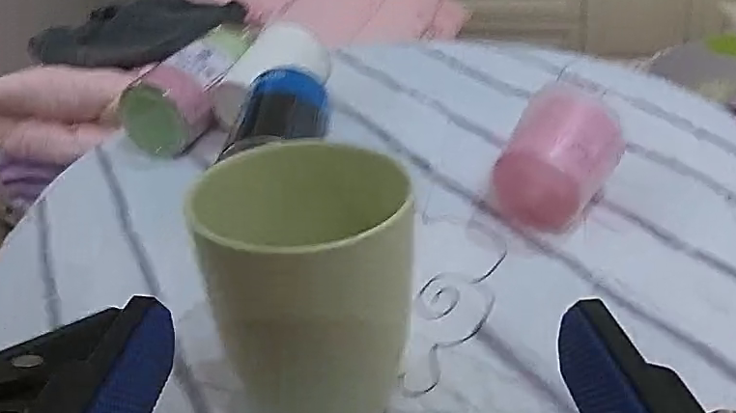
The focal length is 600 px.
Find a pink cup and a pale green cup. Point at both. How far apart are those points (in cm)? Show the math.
Pink cup: at (564, 150), depth ≈ 30.5 cm
Pale green cup: at (301, 229), depth ≈ 24.1 cm
Offset in the image plane ≈ 13.6 cm
Depth offset = 30.5 - 24.1 = 6.4 cm
Total distance = √(offset in the image plane² + depth offset²) = √(13.6² + 6.4²) = 15.0 cm
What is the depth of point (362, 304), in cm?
18.2
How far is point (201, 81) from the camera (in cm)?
45.4
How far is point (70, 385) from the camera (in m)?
0.082
